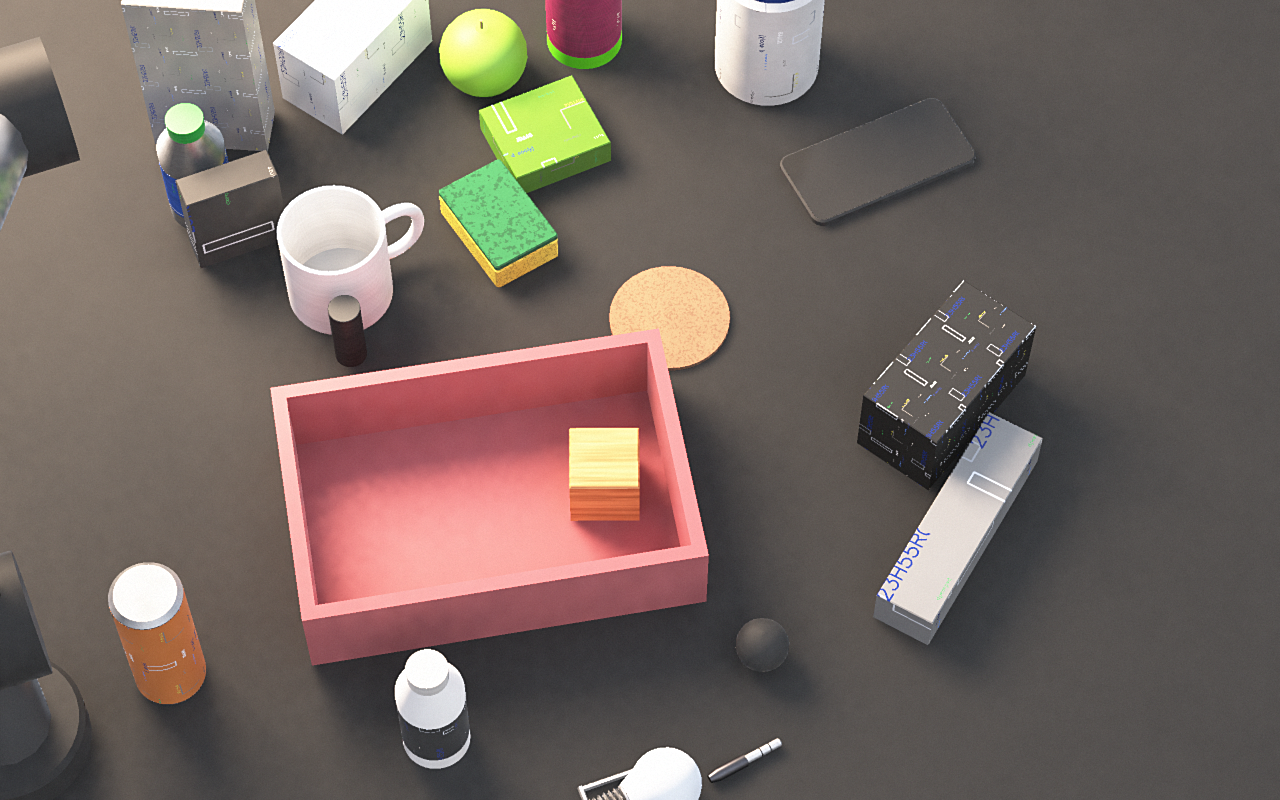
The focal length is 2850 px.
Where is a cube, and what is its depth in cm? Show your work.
Pixel: (604, 474)
Endpoints: (604, 428), (604, 520)
Apparent size = 520 - 428 = 92 px
Actual size ≈ 7.1 cm
Distance from the camera = focal length × actual size / apparent size = 2850 × 7.1 / 92 = 219.9 cm
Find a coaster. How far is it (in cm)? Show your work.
Pixel: (674, 312)
Endpoints: (624, 283), (720, 345)
Apparent size = √((720 - 624)² + (345 - 283)²) = 114 px
Actual size ≈ 9.6 cm
Distance from the camera = focal length × actual size / apparent size = 2850 × 9.6 / 114 = 240.0 cm
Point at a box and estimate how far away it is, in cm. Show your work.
Pixel: (945, 384)
Endpoints: (882, 458), (1008, 309)
Apparent size = √((1008 - 882)² + (458 - 309)²) = 195 px
Actual size ≈ 15.0 cm
Distance from the camera = focal length × actual size / apparent size = 2850 × 15.0 / 195 = 219.2 cm
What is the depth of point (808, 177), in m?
2.35
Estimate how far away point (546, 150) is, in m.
2.34
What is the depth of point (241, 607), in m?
2.15
